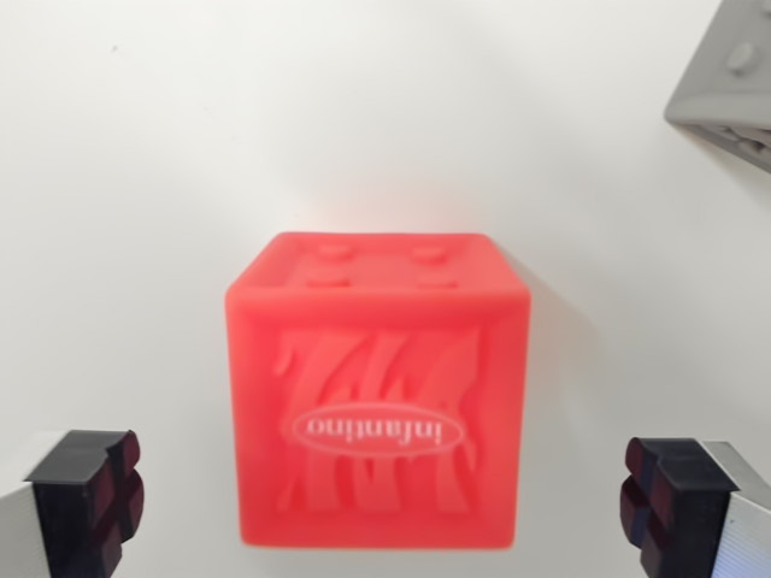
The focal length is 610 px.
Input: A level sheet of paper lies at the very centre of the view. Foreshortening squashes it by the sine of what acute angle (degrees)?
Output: 75
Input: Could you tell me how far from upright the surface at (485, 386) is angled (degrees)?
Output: 88
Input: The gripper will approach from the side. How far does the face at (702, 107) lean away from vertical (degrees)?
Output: 3
